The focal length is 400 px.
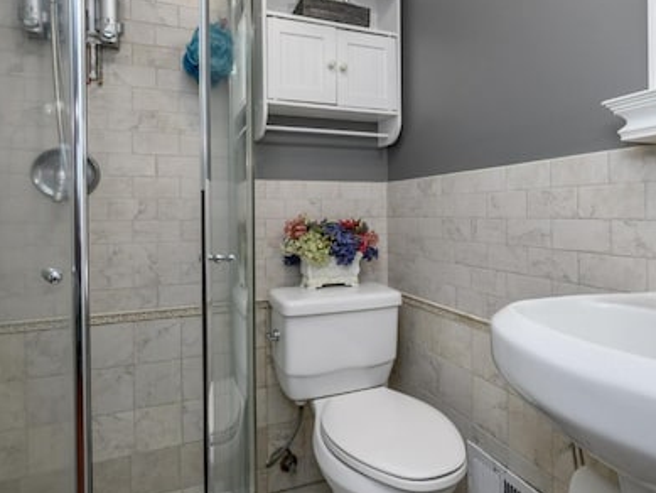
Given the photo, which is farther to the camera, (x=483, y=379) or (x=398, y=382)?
(x=398, y=382)

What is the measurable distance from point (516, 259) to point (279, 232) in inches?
35.7

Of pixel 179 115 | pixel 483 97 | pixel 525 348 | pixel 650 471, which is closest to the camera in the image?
pixel 650 471

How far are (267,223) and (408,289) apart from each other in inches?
24.9

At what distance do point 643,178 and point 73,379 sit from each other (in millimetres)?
1267

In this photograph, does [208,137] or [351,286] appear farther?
[351,286]

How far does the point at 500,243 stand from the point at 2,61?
1.32m

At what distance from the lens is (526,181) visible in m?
1.08

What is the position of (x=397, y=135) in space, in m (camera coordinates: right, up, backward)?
(0.30, 0.48, -1.66)

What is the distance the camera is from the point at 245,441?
1254 millimetres

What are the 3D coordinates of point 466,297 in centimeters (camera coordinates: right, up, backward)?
(46, -16, -132)

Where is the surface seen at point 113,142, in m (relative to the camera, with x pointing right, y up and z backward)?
(-0.75, 0.37, -1.43)

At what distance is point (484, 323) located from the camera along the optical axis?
4.07ft

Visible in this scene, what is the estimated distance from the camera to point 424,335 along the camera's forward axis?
5.05 feet

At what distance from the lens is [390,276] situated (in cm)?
178

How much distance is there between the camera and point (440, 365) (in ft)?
4.73

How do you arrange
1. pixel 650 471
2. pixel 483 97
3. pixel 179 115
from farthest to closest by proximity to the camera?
pixel 179 115
pixel 483 97
pixel 650 471

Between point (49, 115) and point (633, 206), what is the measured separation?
1319 mm

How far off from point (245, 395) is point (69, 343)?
52 centimetres

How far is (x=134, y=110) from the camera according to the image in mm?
1443

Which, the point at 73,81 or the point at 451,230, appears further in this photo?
the point at 451,230

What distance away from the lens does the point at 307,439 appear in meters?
1.72

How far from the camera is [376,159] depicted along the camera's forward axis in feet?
5.84
